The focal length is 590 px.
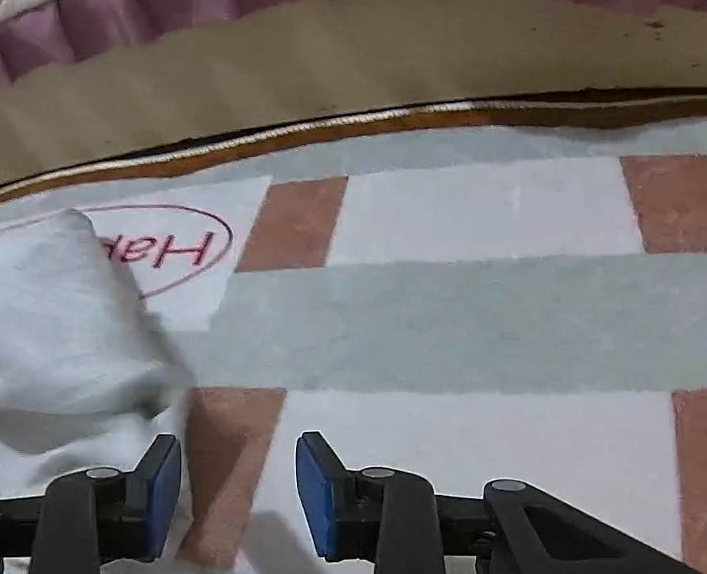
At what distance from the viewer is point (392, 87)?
0.329m

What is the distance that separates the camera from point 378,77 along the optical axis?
0.326 metres

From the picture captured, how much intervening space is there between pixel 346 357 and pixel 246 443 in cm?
4.9

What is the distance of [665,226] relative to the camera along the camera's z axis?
227 mm

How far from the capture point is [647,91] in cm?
28.9

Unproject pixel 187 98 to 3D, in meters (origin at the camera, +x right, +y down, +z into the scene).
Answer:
(-0.102, -0.122, 0.357)

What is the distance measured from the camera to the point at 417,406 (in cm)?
20.1

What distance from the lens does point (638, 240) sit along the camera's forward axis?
0.741ft

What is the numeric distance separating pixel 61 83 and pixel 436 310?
0.301m

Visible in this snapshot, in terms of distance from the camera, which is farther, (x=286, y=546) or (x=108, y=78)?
(x=108, y=78)

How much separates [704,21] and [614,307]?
0.565 feet

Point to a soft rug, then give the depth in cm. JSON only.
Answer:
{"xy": [520, 312], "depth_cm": 21.8}

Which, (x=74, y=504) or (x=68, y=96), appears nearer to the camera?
(x=74, y=504)

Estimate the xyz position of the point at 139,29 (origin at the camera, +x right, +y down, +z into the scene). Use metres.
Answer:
(-0.119, -0.153, 0.308)

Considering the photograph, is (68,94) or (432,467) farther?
(68,94)

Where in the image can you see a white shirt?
(17, 320)

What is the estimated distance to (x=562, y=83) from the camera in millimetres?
302

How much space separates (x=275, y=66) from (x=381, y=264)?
153 mm

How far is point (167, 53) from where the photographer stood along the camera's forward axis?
0.332m
